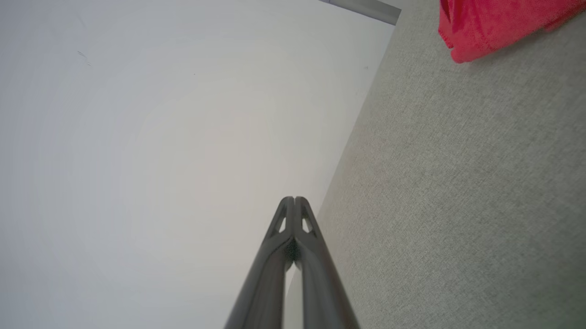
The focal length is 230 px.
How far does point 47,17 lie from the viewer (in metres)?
0.444

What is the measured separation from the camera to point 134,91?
19.88 inches

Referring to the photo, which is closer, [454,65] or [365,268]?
[454,65]

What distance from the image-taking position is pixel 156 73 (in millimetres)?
500

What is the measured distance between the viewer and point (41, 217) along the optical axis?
0.568 metres

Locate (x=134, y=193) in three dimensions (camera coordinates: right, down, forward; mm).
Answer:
(-405, 75, 577)

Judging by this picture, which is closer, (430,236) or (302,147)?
(430,236)

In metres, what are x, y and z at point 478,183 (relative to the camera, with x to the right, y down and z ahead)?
(0.132, 0.014, 0.156)

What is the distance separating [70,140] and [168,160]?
0.763 ft

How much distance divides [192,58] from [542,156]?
22.54 inches

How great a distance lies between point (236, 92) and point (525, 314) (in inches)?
21.37

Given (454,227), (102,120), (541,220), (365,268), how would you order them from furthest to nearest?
(102,120) → (365,268) → (454,227) → (541,220)

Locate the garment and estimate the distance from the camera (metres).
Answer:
(485, 23), 0.136 metres

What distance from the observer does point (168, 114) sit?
527mm

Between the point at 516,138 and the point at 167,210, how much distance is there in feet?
2.212

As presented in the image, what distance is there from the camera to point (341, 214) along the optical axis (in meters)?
0.372

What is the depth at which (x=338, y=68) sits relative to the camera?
522 mm

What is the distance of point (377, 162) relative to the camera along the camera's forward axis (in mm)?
290
